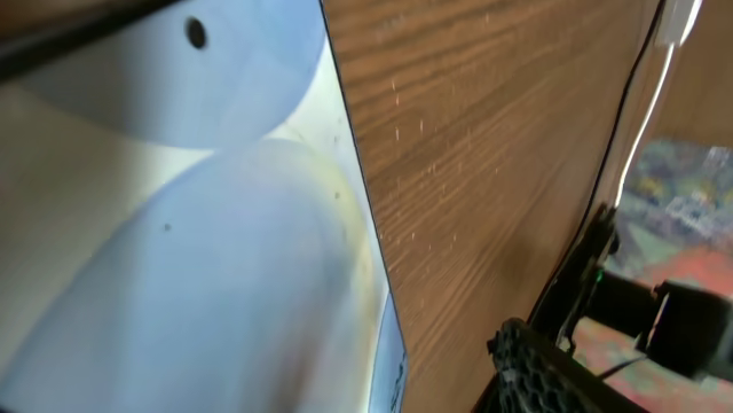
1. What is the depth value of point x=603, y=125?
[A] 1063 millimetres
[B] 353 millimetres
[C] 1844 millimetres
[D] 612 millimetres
[B] 353 millimetres
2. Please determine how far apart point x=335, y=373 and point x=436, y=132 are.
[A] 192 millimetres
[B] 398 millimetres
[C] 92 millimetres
[C] 92 millimetres
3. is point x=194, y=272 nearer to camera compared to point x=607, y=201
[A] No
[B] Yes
[B] Yes
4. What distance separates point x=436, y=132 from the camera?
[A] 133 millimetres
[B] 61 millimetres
[A] 133 millimetres
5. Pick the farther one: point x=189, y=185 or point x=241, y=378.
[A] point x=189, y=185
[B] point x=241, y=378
[B] point x=241, y=378
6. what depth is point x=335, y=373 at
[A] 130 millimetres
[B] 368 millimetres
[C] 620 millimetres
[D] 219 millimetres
[A] 130 millimetres
